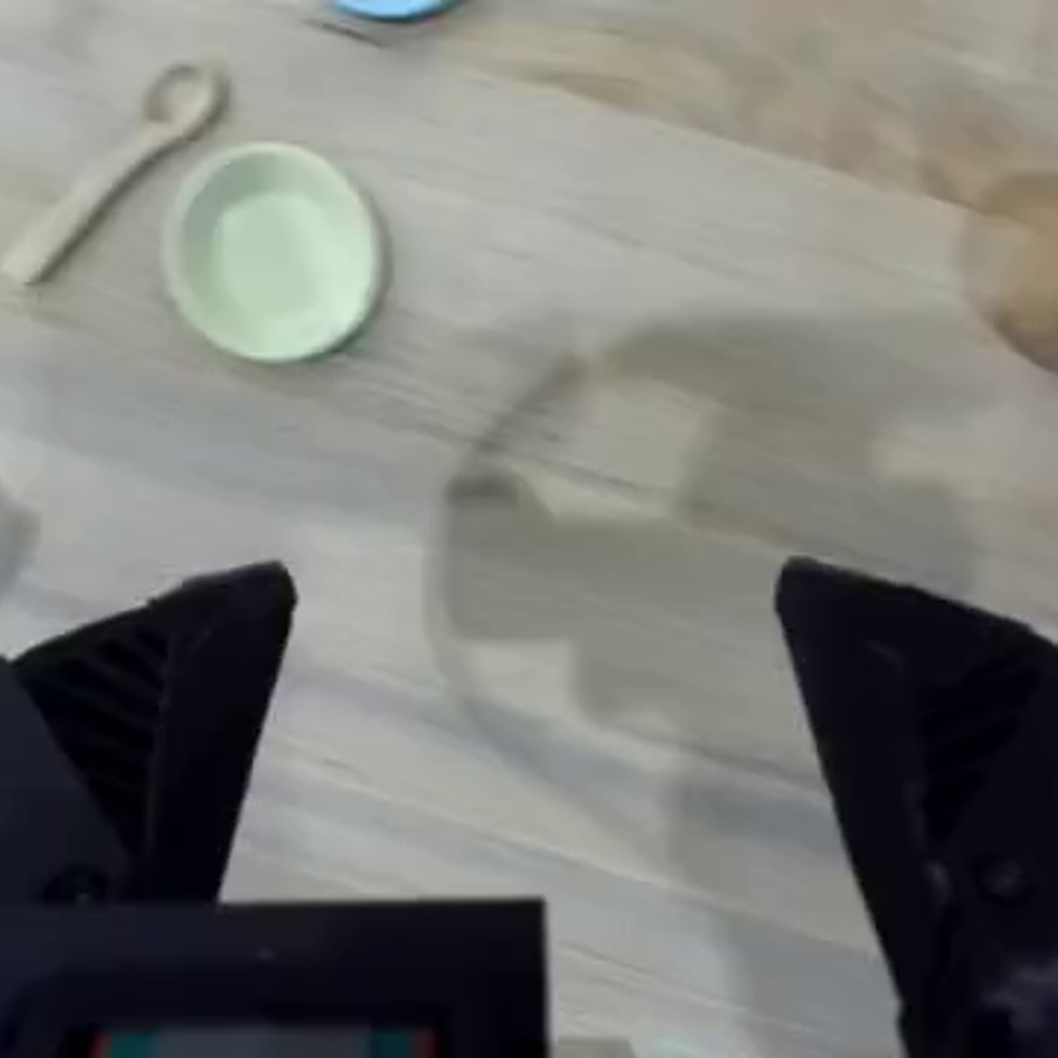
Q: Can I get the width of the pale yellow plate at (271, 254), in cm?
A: around 8.3 centimeters
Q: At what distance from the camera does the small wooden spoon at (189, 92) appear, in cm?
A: around 40.2 centimeters
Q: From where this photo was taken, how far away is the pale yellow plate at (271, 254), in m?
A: around 0.403 meters
